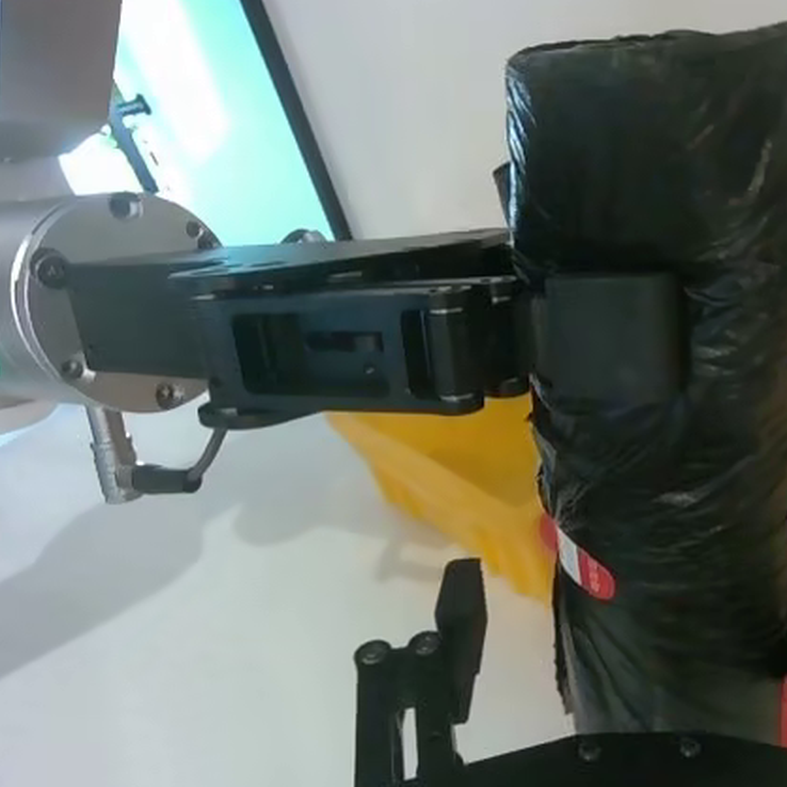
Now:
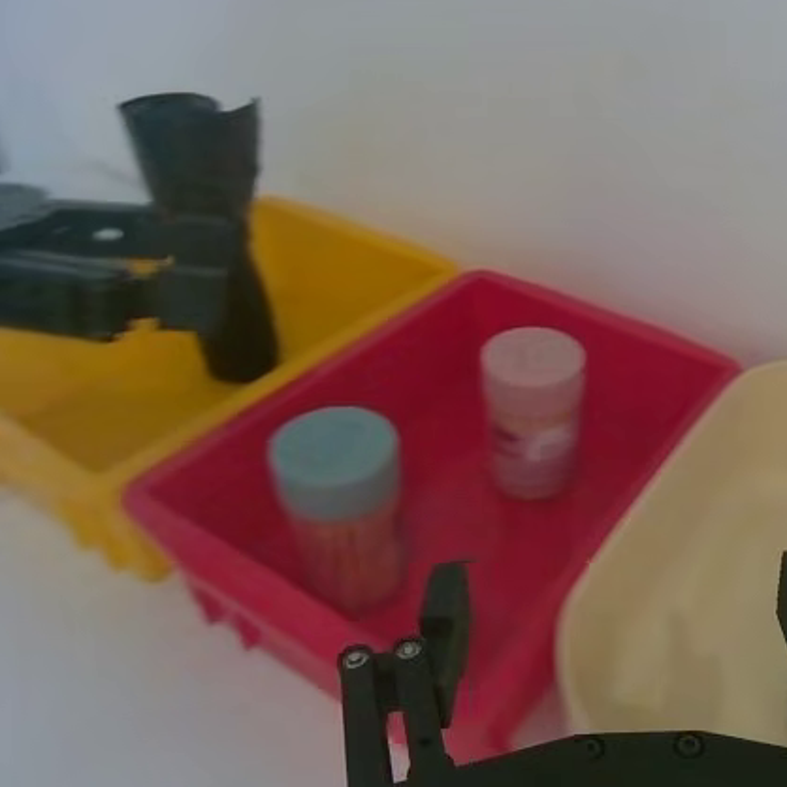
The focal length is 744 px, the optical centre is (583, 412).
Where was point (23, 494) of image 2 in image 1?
[435, 525]
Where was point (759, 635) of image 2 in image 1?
out of view
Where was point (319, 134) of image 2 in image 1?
hidden
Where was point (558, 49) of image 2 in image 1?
out of view
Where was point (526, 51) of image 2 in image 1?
out of view
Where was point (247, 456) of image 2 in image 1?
hidden
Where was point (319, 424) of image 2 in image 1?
hidden
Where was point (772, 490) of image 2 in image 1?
out of view
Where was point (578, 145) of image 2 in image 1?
out of view
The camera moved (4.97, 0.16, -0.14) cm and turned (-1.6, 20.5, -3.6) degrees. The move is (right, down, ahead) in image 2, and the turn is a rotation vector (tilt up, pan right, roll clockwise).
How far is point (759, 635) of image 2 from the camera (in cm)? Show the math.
Same point in image 1: out of view, so can't triangulate
Depth ≈ 33.5 cm
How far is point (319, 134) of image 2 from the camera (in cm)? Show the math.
Same point in image 1: hidden, so can't triangulate
Depth ≈ 49.6 cm
